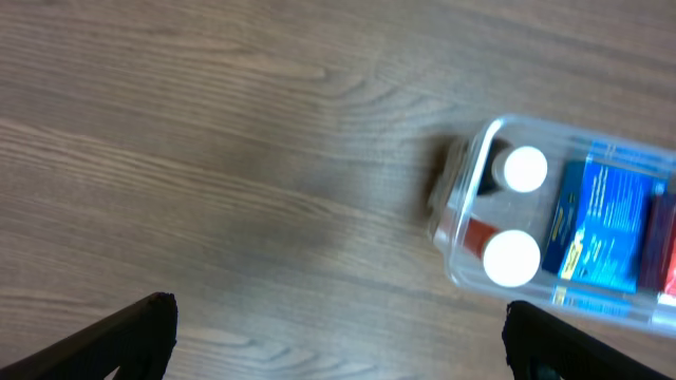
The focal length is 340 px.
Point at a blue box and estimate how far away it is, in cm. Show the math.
Position in the image: (593, 254)
Endpoints: (589, 283), (618, 167)
Span in pixels = √((618 - 589)² + (283 - 167)²) = 120 px
Physical span ≈ 11.2 cm
Depth = focal length · physical span / span in pixels = 340 · 11.2 / 120 = 31.7 cm
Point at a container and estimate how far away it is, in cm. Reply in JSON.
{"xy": [512, 210], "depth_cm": 35.0}
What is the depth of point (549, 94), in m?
0.34
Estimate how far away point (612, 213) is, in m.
0.31
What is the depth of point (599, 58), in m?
0.34
